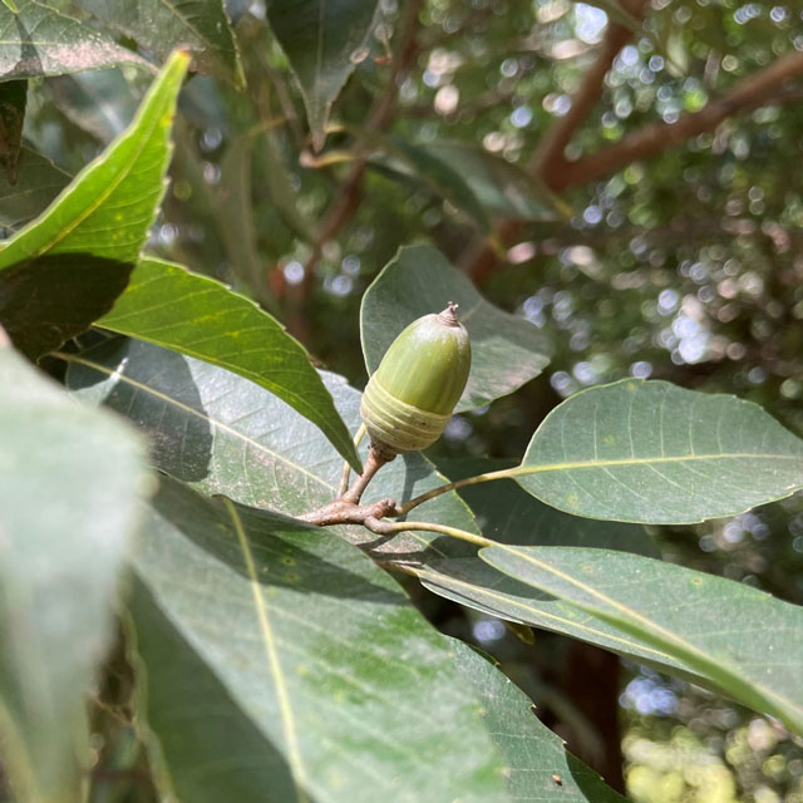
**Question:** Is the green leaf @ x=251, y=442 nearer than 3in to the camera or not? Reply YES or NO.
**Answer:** NO.

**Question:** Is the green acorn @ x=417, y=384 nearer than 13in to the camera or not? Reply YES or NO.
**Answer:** YES.

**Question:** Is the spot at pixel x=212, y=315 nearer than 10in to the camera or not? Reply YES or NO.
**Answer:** YES.

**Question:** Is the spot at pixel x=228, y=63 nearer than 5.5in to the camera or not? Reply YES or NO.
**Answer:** NO.

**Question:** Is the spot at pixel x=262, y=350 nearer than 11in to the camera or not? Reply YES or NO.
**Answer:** YES.

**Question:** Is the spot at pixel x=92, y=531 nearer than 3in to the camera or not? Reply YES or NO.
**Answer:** NO.

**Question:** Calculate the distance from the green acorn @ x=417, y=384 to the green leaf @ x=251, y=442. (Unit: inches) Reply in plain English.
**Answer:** Between the green acorn @ x=417, y=384 and the green leaf @ x=251, y=442, the distance is 1.3in.

